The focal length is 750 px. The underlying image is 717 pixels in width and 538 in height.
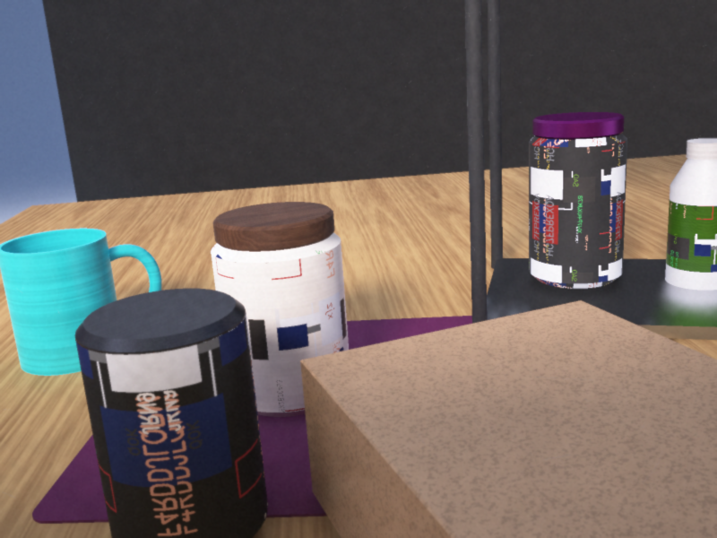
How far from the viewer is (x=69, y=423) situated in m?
0.480

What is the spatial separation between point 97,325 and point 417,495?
158mm

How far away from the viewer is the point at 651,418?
0.938 ft

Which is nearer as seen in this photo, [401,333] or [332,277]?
[332,277]

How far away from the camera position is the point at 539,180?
62.6cm

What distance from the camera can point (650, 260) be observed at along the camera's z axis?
0.699 meters

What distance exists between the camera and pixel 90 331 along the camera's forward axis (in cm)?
31.4

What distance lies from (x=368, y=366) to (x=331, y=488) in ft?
0.194

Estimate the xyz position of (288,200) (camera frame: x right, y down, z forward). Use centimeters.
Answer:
(-10.9, -10.6, 116.1)

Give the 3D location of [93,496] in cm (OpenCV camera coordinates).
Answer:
(-13.9, 11.9, 39.4)

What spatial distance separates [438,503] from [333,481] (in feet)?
0.356

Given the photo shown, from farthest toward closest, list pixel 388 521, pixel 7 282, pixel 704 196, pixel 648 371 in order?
1. pixel 704 196
2. pixel 7 282
3. pixel 648 371
4. pixel 388 521

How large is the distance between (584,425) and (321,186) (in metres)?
1.003

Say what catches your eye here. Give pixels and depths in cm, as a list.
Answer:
- can [175, 415]: 30.8 cm
- jar [283, 292]: 43.8 cm
- mug [60, 291]: 54.2 cm

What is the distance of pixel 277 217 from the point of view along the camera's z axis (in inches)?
17.84

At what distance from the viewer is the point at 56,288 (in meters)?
0.540

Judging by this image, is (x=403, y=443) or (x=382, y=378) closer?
(x=403, y=443)

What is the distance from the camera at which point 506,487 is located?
24.8cm
